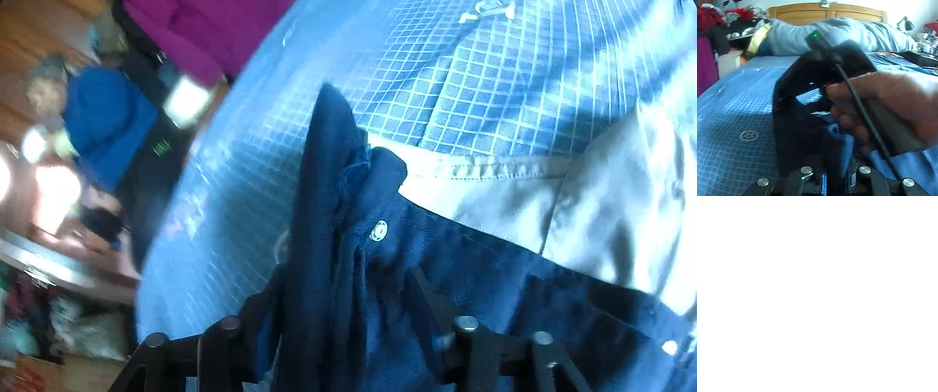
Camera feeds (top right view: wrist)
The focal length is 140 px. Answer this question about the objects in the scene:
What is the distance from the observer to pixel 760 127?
310 millimetres

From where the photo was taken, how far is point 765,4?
129.8 cm

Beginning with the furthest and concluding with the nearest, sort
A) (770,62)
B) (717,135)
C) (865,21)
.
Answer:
(865,21) → (770,62) → (717,135)

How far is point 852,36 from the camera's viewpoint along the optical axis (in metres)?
1.022

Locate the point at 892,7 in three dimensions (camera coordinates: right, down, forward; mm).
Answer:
(882, -1183, 1346)

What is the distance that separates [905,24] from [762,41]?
4.882 feet

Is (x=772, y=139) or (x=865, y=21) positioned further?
(x=865, y=21)

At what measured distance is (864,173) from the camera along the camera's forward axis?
0.072 m

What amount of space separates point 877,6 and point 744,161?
1.876m

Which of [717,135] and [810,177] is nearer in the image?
[810,177]

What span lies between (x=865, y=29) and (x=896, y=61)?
0.380 m

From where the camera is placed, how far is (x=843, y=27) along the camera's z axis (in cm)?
101.5

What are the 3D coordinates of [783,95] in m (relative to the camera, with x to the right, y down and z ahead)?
(-0.051, -0.004, 0.206)

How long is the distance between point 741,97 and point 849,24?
0.970 meters

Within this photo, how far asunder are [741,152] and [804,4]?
1.580m

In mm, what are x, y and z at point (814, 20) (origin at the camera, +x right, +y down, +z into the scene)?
(-59, -856, 1402)

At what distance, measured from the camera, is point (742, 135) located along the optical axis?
0.936ft

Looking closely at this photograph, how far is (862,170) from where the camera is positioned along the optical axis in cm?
7.5

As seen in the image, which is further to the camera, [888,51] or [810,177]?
[888,51]

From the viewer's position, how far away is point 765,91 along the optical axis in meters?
0.491

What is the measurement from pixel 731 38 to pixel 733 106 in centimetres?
95.3

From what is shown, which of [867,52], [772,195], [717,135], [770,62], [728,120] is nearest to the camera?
[772,195]

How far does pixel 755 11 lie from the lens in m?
1.225
